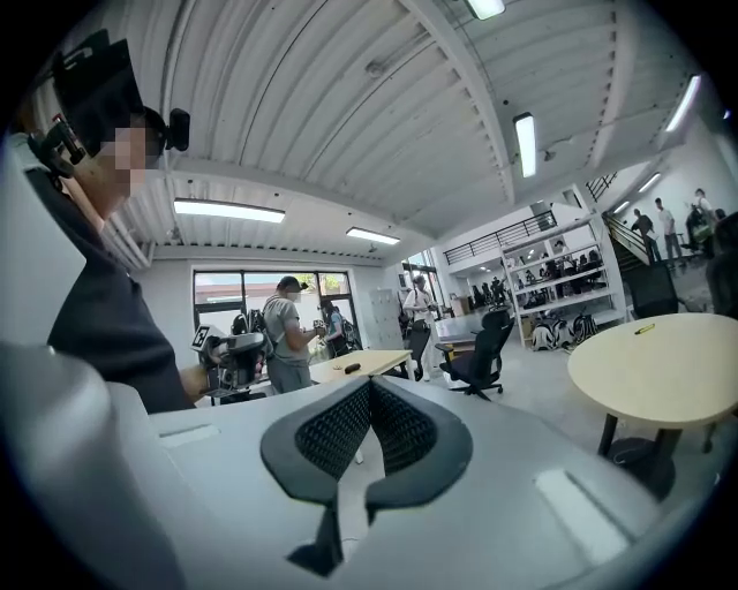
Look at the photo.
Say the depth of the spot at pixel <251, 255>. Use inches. 112.4
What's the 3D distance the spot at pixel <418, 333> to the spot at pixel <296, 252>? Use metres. 2.914
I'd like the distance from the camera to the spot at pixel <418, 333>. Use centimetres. 229.4
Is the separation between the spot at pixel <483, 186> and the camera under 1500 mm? No
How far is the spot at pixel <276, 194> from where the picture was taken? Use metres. 1.799
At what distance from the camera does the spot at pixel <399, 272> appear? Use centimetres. 589.1
